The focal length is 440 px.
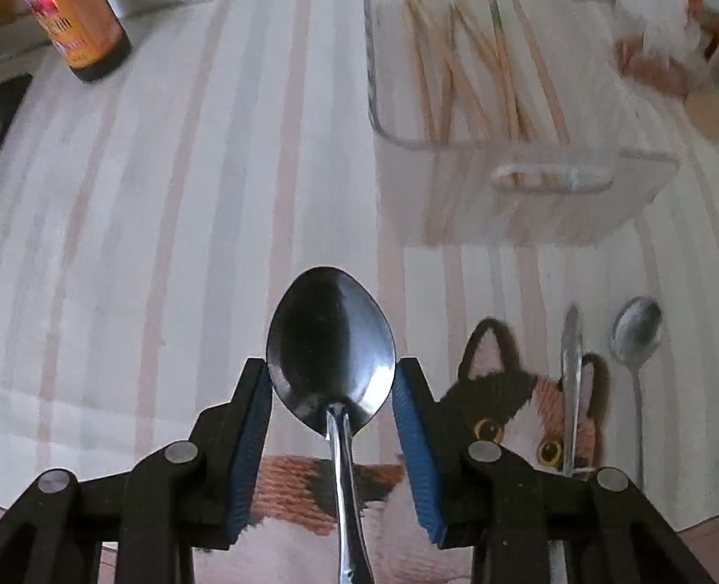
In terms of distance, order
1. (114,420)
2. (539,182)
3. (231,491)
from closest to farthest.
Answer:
(231,491) → (539,182) → (114,420)

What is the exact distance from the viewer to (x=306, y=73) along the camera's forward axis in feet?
0.972

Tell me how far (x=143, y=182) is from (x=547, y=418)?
11.86 inches

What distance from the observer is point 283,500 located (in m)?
0.209

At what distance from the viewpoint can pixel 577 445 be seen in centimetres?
21.2

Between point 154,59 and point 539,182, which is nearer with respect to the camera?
point 539,182

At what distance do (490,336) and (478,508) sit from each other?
173 mm

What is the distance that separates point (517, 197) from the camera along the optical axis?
18.9cm

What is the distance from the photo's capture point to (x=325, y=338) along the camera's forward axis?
115mm

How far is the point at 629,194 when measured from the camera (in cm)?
18.3

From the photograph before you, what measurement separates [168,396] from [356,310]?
16.4 cm

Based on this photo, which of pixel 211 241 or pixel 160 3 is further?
pixel 160 3

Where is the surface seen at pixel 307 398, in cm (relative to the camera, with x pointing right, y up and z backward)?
(-1.4, -2.8, -11.2)

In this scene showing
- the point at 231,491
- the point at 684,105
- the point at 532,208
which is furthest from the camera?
the point at 684,105

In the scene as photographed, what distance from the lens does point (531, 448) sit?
8.40 inches

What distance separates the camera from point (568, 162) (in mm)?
161

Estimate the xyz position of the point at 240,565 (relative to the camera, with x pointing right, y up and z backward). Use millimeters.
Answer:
(-62, -152, -197)

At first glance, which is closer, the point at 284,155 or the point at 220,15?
the point at 284,155

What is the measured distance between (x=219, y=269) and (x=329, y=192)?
0.270 ft

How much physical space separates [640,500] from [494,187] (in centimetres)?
14.7

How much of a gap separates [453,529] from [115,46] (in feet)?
1.356

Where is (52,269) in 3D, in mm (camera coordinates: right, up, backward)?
(-218, 12, -252)

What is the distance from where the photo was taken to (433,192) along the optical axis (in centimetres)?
18.6
